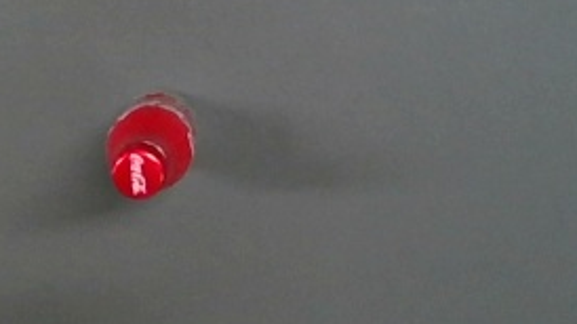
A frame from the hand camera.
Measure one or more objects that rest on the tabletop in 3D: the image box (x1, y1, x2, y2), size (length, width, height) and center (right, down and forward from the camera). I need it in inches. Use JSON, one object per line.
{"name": "red bottle", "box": [105, 93, 194, 200], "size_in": [1.8, 1.6, 7.5], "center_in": [-3.3, -0.7, 19.6]}

